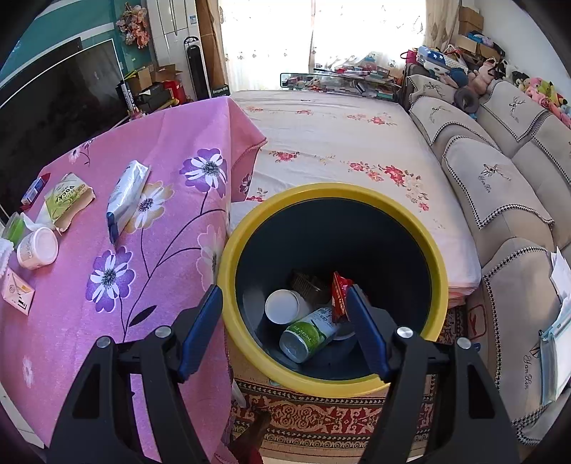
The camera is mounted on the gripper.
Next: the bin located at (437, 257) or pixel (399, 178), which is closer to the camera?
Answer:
Looks like the bin located at (437, 257).
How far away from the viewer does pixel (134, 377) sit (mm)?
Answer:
101 millimeters or so.
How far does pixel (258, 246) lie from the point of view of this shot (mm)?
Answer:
It's roughly 257 millimeters from the lens.
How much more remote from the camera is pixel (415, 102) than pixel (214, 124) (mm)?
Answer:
Pixel (415, 102) is farther by 1050 millimeters.
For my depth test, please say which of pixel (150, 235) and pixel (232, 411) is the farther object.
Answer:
pixel (232, 411)
